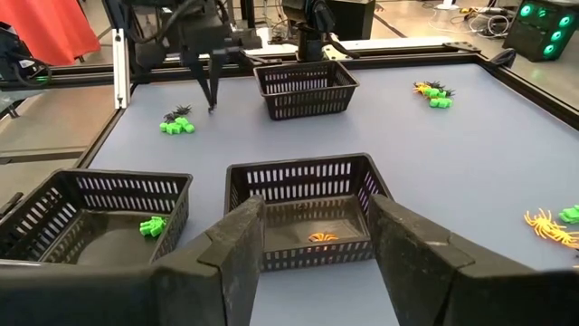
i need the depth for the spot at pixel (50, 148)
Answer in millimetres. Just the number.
1744
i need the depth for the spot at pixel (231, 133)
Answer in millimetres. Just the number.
458
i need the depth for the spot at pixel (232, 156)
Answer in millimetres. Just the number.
414
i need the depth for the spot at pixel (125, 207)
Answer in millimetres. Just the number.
329
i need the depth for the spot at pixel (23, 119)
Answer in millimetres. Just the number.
2045
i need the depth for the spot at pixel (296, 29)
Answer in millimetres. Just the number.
589
